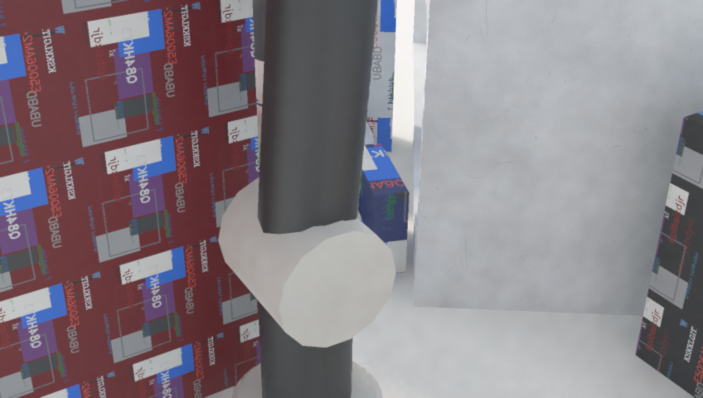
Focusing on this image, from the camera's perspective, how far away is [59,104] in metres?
0.46

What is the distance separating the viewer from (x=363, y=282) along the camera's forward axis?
1.565 feet

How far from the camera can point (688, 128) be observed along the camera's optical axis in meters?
0.55

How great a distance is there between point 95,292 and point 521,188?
28.2cm

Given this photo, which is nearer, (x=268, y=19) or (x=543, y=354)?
(x=268, y=19)

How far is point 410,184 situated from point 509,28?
28.2 cm

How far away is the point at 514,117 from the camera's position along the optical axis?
601 mm

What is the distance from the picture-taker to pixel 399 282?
705mm

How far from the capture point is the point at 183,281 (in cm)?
54.4

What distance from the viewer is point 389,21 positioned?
825mm

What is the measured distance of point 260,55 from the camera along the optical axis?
0.68m

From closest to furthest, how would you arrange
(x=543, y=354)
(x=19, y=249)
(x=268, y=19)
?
1. (x=268, y=19)
2. (x=19, y=249)
3. (x=543, y=354)

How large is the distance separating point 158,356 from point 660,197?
1.109 ft

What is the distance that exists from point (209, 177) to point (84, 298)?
94 mm

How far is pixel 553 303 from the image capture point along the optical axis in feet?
2.20

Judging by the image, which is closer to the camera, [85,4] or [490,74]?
[85,4]

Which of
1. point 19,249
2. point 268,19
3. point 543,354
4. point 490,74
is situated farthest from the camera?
point 543,354

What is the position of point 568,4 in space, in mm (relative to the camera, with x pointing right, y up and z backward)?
(129, 116, -563)

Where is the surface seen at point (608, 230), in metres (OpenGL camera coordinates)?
(0.173, -0.021, -0.639)

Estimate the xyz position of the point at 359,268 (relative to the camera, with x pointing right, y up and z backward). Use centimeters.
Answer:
(0.4, -3.4, -47.1)

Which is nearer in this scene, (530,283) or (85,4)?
(85,4)

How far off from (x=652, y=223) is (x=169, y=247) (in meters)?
0.32

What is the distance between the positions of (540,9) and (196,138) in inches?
8.67
